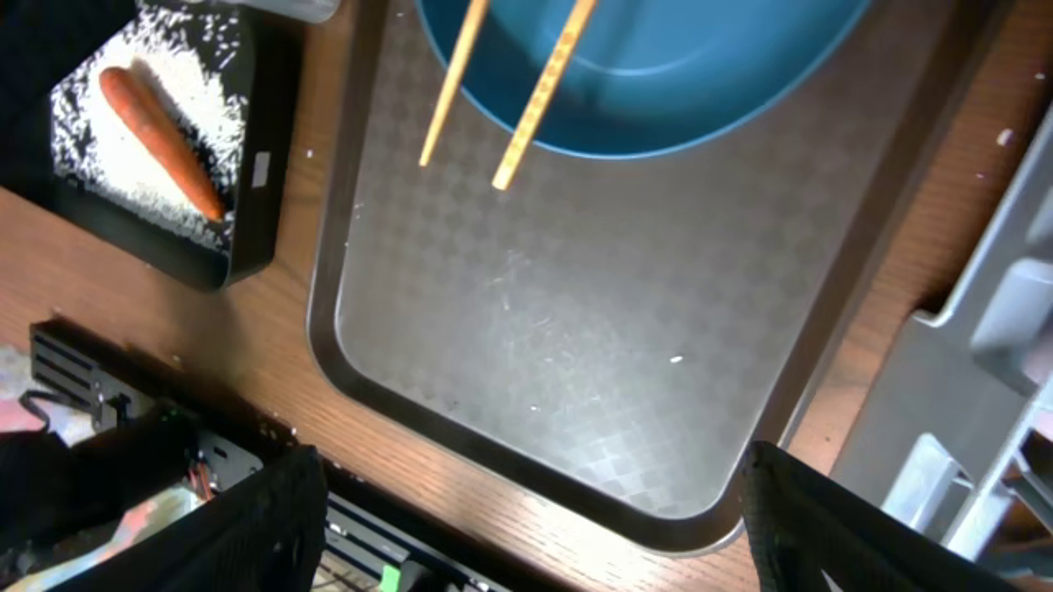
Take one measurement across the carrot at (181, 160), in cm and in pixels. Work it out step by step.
Real size ≈ 12.7 cm
Opposite edges: (106, 70), (223, 210)
Size in pixels = √((223 − 106)² + (210 − 70)²) = 182 px
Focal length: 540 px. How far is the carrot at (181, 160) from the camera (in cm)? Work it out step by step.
Depth = focal length × real size / size in pixels = 540 × 12.7 / 182 = 37.7 cm
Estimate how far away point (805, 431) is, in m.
0.274
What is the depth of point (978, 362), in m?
0.185
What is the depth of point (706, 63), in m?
0.252
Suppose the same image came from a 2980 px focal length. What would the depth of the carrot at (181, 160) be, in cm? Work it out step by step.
Depth = focal length × real size / size in pixels = 2980 × 12.7 / 182 = 207.9 cm
